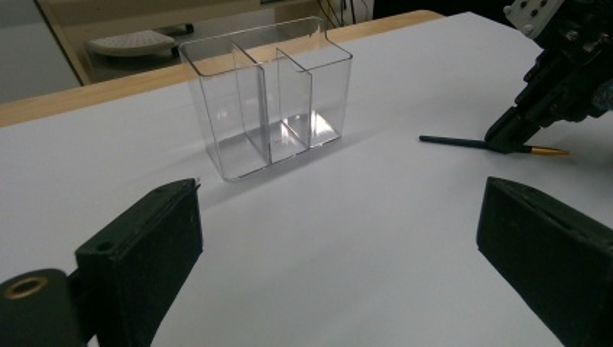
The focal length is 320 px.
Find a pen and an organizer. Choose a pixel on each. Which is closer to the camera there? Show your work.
Pen: pixel (476, 143), depth: about 31.2 cm
Organizer: pixel (269, 71), depth: about 22.5 cm
Compare the depths: 22.5 < 31.2
Answer: organizer
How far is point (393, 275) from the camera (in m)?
0.21
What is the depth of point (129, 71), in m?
1.63
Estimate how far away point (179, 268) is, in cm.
8.3
